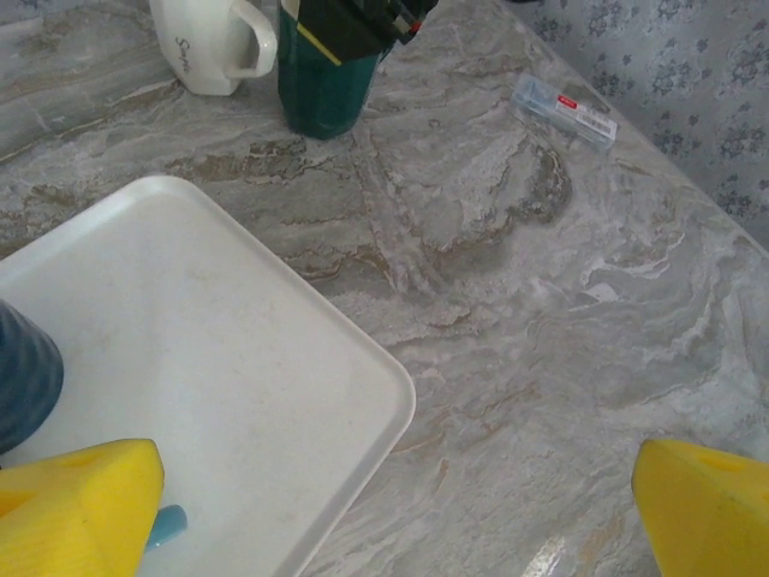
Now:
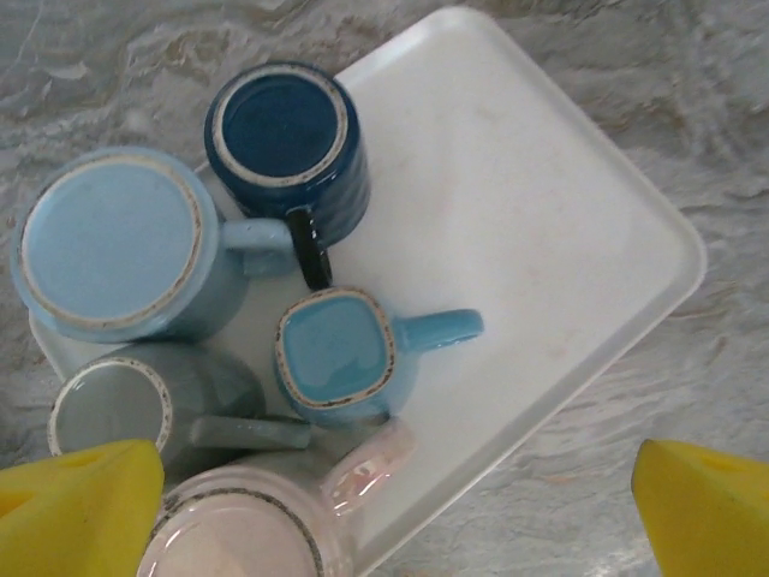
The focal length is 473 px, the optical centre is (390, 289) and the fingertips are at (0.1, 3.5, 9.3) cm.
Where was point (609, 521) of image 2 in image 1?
out of view
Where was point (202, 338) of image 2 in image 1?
out of view
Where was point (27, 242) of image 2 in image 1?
out of view
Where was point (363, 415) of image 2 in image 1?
out of view
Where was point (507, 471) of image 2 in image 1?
out of view
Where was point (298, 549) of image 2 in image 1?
out of view
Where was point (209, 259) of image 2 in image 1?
out of view
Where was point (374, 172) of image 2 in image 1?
[69, 352]
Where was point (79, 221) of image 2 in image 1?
out of view
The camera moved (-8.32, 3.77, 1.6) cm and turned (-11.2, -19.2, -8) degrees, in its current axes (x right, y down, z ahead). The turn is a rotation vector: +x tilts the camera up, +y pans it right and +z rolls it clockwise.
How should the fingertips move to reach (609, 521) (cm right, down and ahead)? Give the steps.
Same point in image 1: out of view, so can't triangulate
Estimated depth: about 28.5 cm
Right of the camera: about 13.4 cm
Down from the camera: about 14.2 cm
Offset = (right, down, depth) - fingertips = (13.4, 14.2, 28.5) - (0.1, 3.5, 9.3) = (13.3, 10.7, 19.2) cm
Would closing now pinch that exact spot? no
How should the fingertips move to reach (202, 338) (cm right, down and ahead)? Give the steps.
Same point in image 1: out of view, so can't triangulate
Estimated depth: about 28.8 cm
Right of the camera = (x - centre x) * depth / focal length = (202 - 390) * 28.8 / 473 = -11.4 cm
Down from the camera = (y - centre y) * depth / focal length = (338 - 289) * 28.8 / 473 = 3.0 cm
Offset = (right, down, depth) - fingertips = (-11.4, 3.0, 28.8) - (0.1, 3.5, 9.3) = (-11.5, -0.5, 19.5) cm
Would closing now pinch that exact spot? no
